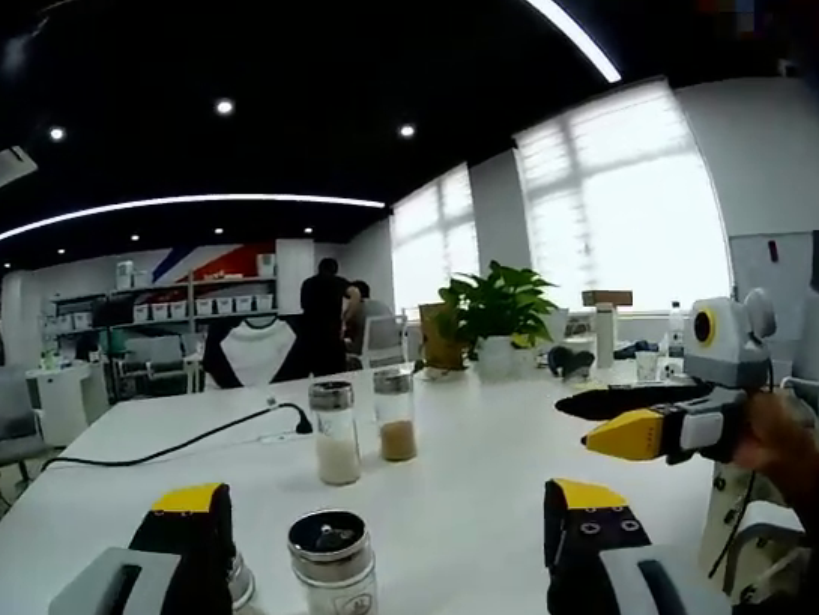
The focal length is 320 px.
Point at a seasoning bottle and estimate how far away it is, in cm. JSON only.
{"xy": [395, 381], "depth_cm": 41.6}
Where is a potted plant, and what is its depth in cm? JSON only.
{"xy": [495, 313], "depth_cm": 93.4}
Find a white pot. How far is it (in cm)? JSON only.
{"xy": [495, 351], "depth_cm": 92.4}
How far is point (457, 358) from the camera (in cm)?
112.5
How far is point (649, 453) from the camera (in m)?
0.123
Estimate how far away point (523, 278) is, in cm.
91.1
